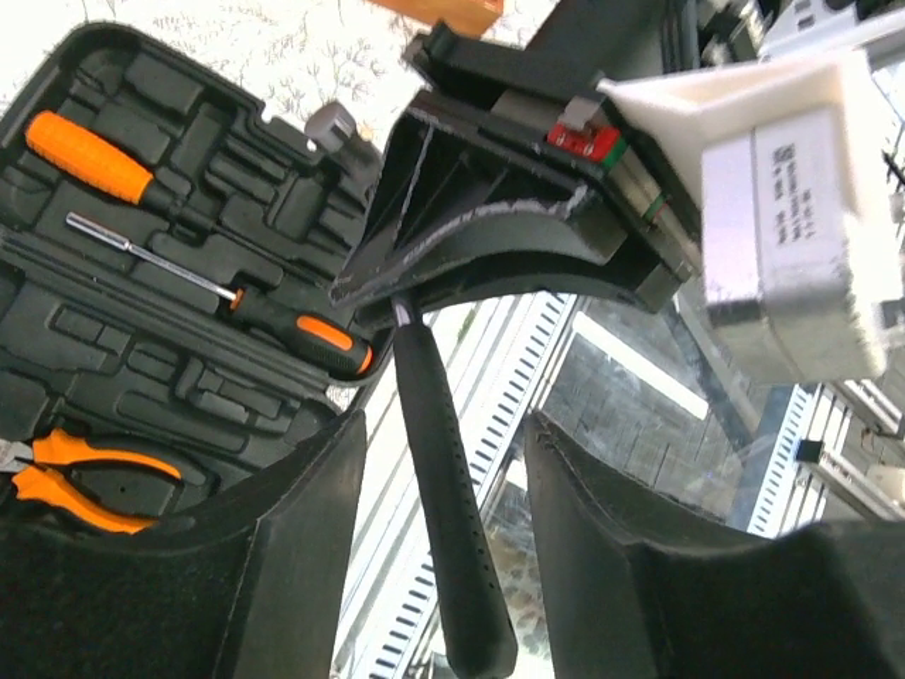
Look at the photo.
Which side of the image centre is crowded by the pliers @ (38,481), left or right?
Left
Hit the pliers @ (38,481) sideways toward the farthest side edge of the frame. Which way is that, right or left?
Right
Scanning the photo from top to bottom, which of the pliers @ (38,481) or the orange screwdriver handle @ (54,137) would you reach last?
The pliers
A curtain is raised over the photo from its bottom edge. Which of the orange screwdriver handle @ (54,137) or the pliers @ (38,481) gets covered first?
The pliers
